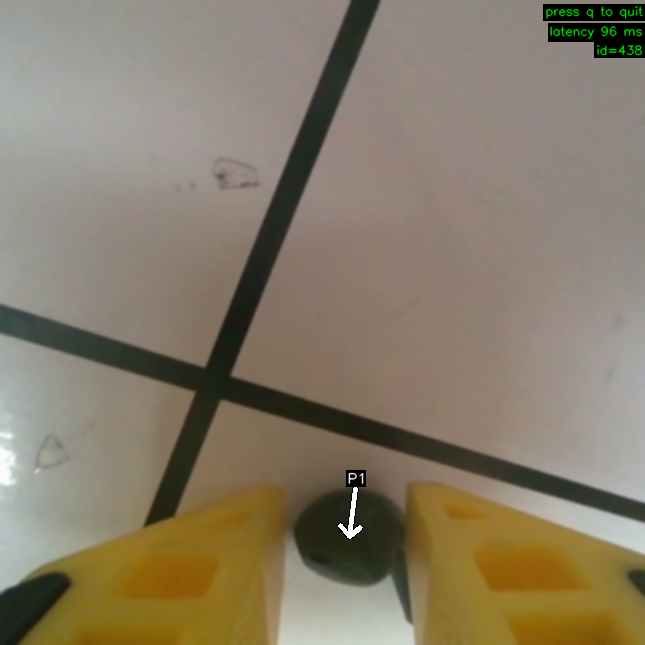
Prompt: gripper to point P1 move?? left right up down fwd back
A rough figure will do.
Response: right 0 mm, down 2 mm, back 3 mm

